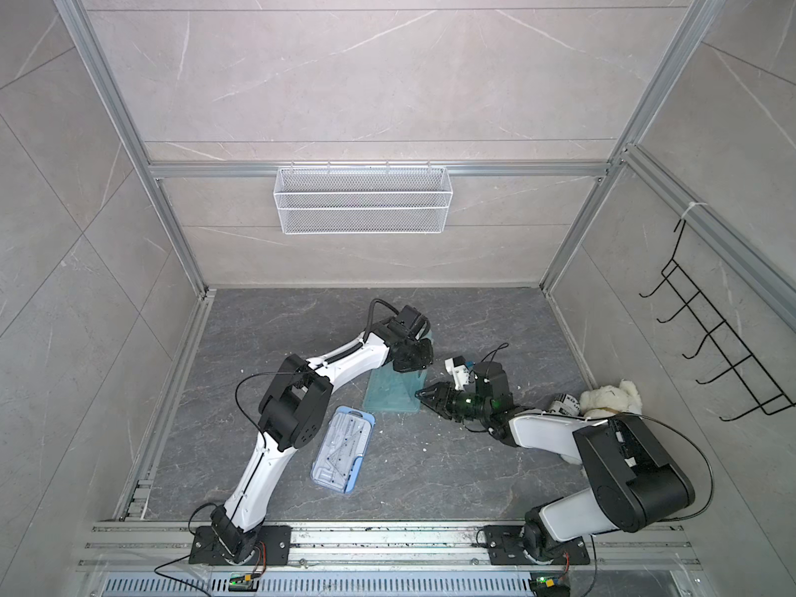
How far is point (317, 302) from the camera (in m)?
1.193
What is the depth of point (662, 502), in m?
0.441
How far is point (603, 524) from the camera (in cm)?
50.8
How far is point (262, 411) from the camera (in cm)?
60.1
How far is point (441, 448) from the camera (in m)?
0.885
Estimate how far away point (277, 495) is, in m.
0.818
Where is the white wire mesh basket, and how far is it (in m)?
(414, 205), 0.901 m
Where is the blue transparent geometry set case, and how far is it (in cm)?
(337, 463), 84.3 cm
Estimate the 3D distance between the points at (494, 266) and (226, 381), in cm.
91.9
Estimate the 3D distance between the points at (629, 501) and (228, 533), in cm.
61.4
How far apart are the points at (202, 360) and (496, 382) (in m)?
0.800
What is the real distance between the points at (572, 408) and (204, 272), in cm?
117.5
